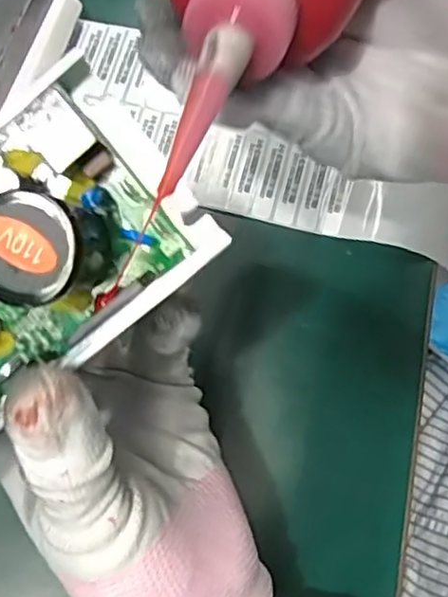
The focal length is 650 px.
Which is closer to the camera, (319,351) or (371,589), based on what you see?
(371,589)

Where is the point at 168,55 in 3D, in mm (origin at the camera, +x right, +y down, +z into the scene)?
(-17, -74, 200)

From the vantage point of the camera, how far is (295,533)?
28.6cm

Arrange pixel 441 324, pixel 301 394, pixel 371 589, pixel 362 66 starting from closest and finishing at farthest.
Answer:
pixel 362 66
pixel 371 589
pixel 301 394
pixel 441 324

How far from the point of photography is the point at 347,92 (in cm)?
22.5

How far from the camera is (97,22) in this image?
383 mm

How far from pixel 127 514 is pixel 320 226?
0.198 metres

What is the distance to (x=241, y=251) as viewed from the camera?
0.333 meters

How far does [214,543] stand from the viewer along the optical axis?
8.45 inches

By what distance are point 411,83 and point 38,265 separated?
145mm

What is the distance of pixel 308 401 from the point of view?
30.8 cm

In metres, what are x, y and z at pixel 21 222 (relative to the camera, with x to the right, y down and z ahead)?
(-0.050, -0.019, 0.157)

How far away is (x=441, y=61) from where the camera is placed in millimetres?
226

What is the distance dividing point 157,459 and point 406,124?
0.144m

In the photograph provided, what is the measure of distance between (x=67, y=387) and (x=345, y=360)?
0.621ft

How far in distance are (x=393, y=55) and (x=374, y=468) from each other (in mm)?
174

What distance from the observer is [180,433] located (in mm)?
239

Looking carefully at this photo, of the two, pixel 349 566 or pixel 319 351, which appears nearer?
pixel 349 566

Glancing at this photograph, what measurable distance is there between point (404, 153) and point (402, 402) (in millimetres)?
129

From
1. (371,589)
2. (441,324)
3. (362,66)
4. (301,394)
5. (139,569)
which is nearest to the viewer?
(139,569)

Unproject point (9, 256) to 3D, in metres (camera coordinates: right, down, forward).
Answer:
(-0.053, -0.010, 0.156)

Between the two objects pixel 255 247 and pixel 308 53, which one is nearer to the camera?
pixel 308 53

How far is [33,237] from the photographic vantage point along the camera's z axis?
157 mm
